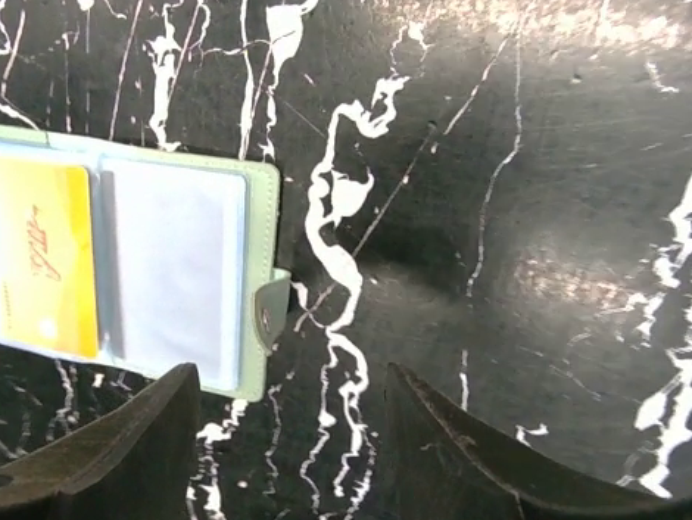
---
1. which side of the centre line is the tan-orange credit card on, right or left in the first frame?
left
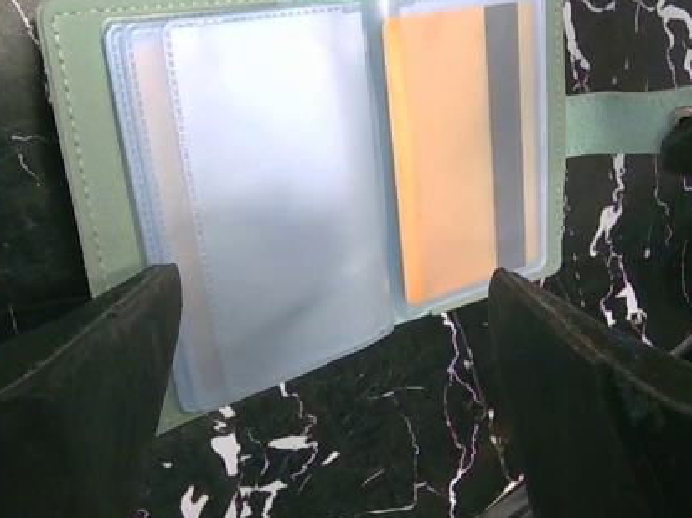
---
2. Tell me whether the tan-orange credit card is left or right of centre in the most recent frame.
right
